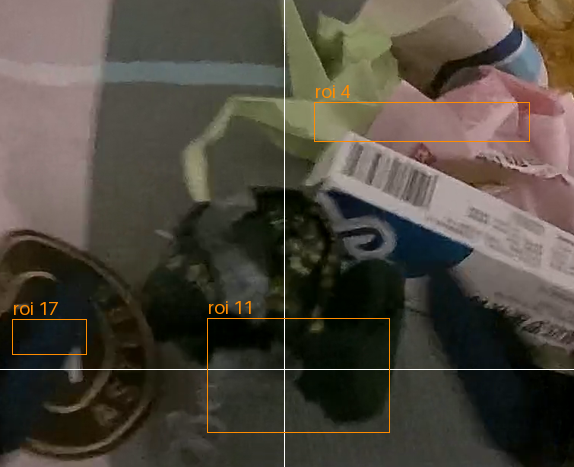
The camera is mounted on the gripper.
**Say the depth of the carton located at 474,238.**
Roughly 0.148 meters

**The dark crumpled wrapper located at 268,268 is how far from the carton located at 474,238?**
Roughly 0.072 meters

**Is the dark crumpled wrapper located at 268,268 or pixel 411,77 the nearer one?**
The dark crumpled wrapper located at 268,268

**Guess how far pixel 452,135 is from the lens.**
Roughly 0.160 meters

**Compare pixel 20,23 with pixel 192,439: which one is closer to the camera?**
Pixel 192,439

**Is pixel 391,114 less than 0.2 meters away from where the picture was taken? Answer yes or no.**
Yes

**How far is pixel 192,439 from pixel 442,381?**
Roughly 0.092 meters

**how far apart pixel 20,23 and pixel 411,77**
Roughly 0.204 meters

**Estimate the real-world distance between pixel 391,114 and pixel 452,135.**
Roughly 0.025 meters

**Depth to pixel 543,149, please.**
Roughly 0.167 meters

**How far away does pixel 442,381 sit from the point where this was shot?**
Roughly 0.166 meters

